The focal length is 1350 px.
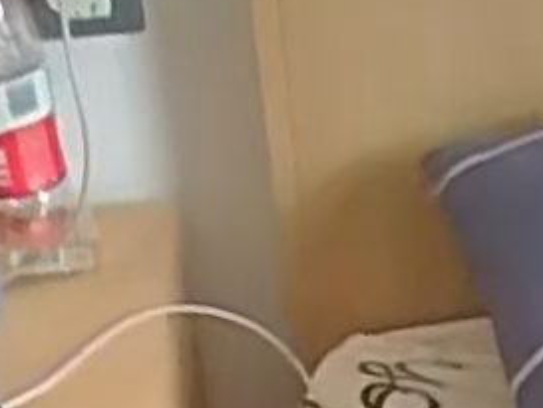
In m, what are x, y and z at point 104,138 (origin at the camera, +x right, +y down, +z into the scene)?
(-0.143, -0.056, 1.152)

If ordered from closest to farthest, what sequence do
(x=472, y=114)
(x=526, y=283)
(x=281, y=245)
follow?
(x=526, y=283)
(x=281, y=245)
(x=472, y=114)

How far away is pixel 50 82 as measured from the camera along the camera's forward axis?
1.017 m

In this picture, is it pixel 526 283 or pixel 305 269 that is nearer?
pixel 526 283

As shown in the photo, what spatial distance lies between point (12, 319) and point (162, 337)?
0.129 meters

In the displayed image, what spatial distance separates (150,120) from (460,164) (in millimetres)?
347

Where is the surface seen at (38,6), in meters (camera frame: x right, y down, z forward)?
(-0.173, -0.147, 1.000)

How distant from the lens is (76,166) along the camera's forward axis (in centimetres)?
107.4

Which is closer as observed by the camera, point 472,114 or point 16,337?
point 16,337

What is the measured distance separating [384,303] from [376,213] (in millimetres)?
107

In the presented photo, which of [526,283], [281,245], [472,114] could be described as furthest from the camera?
[472,114]

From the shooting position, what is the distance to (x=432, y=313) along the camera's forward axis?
113.3 centimetres

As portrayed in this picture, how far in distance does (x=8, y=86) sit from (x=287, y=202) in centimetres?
24.5

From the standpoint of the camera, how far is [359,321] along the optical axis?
1163 millimetres

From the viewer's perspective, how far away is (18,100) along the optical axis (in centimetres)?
99.0

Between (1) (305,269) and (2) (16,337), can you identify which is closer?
(2) (16,337)

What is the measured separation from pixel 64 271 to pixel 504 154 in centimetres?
32.6

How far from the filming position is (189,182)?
1172 millimetres

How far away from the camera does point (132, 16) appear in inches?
41.83

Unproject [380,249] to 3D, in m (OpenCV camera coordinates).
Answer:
(0.088, 0.037, 1.092)

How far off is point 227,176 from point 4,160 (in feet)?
0.688

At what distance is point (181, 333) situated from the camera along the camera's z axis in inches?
36.68

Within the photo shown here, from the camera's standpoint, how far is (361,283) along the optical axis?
1130mm
